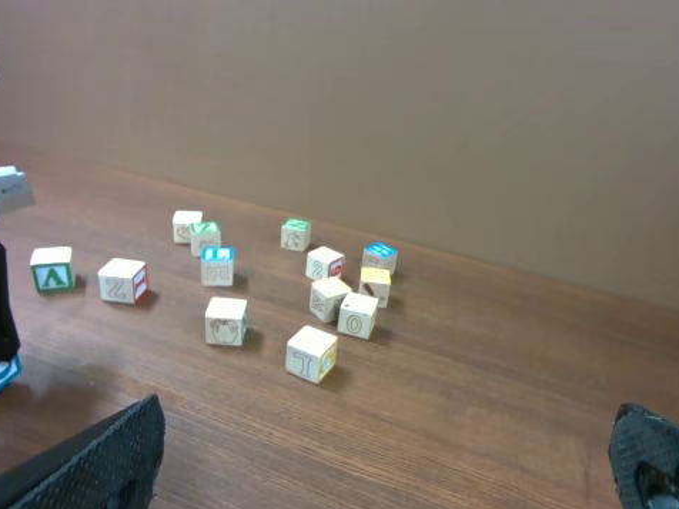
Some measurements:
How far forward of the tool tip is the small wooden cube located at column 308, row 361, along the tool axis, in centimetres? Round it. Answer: 22 centimetres
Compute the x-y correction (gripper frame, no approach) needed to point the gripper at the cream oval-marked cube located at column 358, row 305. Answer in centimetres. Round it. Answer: left by 3 centimetres, down by 15 centimetres
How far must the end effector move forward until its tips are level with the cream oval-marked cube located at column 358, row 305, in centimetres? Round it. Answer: 29 centimetres
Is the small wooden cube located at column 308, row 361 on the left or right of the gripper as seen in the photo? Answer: left
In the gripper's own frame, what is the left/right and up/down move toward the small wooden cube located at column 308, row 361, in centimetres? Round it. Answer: left by 6 centimetres, down by 15 centimetres
